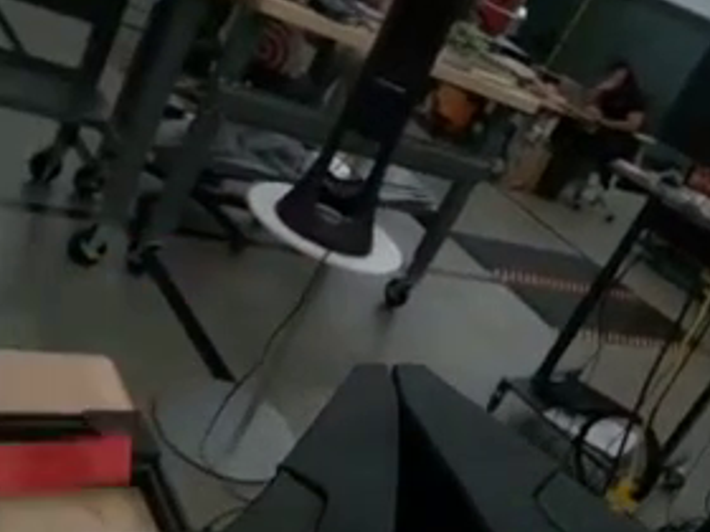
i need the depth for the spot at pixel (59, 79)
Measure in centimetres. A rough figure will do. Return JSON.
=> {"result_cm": 273}
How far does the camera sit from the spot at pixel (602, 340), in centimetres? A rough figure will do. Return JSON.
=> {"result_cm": 366}
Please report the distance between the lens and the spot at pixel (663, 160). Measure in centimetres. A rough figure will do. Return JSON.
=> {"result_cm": 273}
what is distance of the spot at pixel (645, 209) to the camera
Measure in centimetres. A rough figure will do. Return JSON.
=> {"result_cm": 280}
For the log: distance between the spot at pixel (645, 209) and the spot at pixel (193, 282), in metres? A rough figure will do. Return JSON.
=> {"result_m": 1.54}
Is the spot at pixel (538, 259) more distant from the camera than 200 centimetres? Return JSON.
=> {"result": true}
